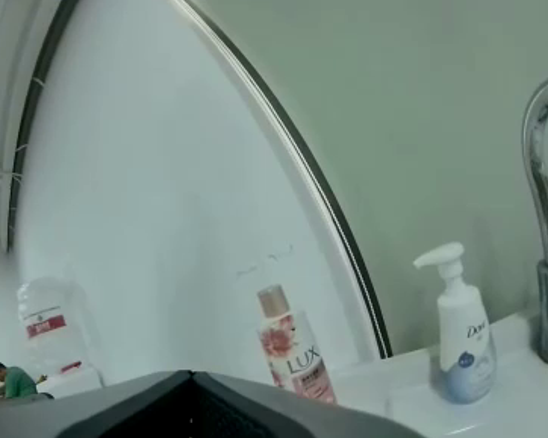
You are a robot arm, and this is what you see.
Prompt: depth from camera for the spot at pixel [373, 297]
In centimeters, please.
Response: It's roughly 42.2cm from the lens.

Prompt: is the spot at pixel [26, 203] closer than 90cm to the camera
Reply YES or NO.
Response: NO

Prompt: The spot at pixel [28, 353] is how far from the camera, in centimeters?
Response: Approximately 51.3cm.

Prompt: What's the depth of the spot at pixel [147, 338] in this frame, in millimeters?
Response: 492mm.

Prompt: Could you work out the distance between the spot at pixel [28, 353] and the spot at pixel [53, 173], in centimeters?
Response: Around 94.2cm, point to point.

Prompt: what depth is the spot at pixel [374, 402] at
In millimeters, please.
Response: Roughly 252mm.

